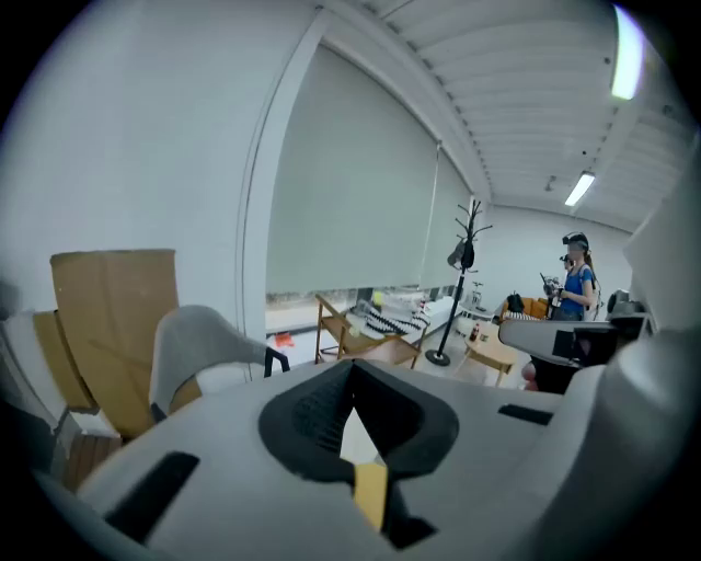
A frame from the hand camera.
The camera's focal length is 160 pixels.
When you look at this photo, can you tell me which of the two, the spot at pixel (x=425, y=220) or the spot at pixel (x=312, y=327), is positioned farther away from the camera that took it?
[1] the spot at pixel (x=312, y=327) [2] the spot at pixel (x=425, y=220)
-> 2
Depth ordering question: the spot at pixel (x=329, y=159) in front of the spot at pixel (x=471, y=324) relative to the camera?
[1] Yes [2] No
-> 1
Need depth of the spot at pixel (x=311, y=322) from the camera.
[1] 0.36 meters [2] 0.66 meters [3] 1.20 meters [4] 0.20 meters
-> 3
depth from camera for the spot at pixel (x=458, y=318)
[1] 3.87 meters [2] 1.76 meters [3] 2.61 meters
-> 3
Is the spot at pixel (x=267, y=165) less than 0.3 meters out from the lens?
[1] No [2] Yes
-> 1
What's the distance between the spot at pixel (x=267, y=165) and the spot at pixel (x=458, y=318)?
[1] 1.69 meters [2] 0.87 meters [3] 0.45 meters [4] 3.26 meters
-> 4
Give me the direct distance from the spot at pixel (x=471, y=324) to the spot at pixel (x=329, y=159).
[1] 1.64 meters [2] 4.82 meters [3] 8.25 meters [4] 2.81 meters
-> 4
